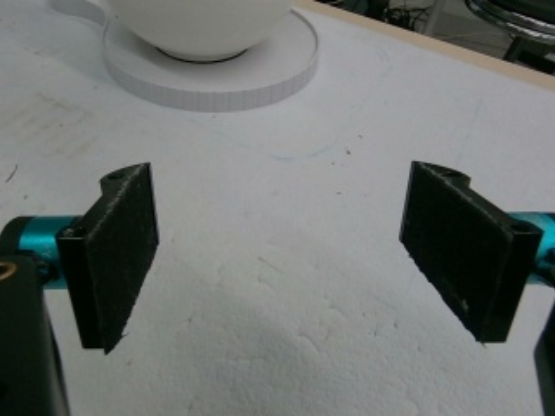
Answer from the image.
(1) Is the camera closer to the surface at column 118, row 174 than to the surface at column 250, row 155? Write 1 for yes and 0 for no.
Solution: 1
(2) Along the camera's optical axis, how much farther is the surface at column 23, row 143 than the surface at column 125, row 229, in mm? Tell me briefly.
Solution: By about 120 mm.
(3) So how far away from us is the surface at column 165, row 203 in this picture, in mm? Answer in a sentence.
Solution: The depth is 191 mm.
(4) Checking: how far is the surface at column 23, row 143 from the surface at column 125, row 229, in mm? Tell me briefly.
Solution: approx 169 mm
(5) I'd like the distance from the camera to the surface at column 205, row 146. Answer in mm. Tell me briefly.
Solution: 223 mm or so.
